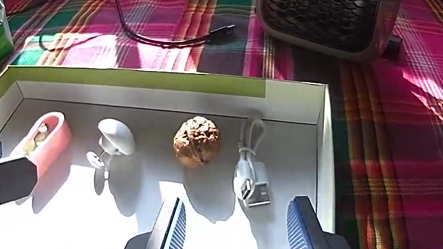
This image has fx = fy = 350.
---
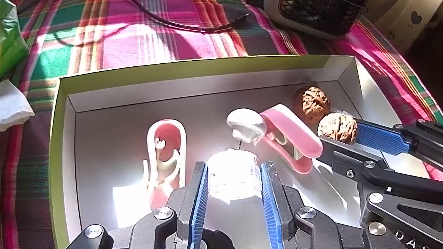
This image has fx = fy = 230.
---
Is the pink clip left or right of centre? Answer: right
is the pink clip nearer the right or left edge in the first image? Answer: left
